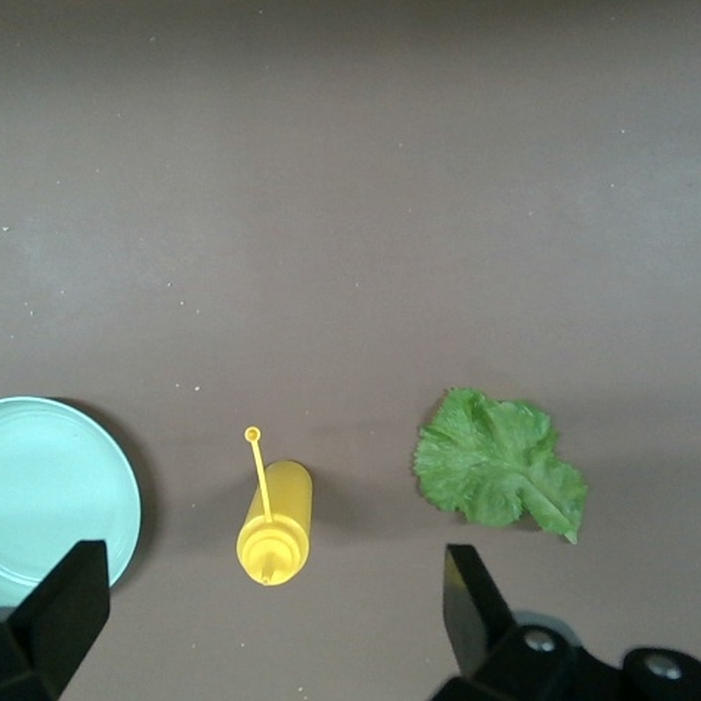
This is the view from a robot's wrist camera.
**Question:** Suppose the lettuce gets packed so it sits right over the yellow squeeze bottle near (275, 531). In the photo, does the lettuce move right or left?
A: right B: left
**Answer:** B

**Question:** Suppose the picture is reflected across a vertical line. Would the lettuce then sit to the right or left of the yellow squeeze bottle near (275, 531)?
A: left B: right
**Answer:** A

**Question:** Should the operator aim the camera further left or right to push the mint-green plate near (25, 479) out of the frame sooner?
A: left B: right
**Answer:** B

